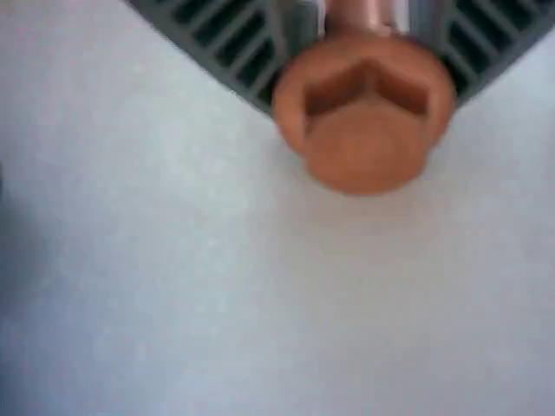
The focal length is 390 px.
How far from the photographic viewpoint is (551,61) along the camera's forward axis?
0.080 metres
